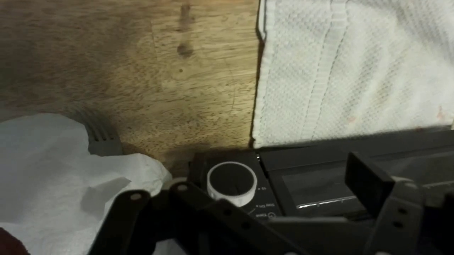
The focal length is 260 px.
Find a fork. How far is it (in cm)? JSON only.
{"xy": [104, 142], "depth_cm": 25.3}
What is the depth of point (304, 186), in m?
0.24
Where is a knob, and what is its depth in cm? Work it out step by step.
Location: (231, 177)
Edge pixels: (207, 174), (255, 189)
Size in the image = √((255 - 207)² + (189 - 174)²) = 50 px
Real size ≈ 4.2 cm
Distance from the camera = focal length · real size / size in the image = 260 · 4.2 / 50 = 21.8 cm
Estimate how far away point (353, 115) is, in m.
0.30
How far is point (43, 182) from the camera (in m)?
0.22
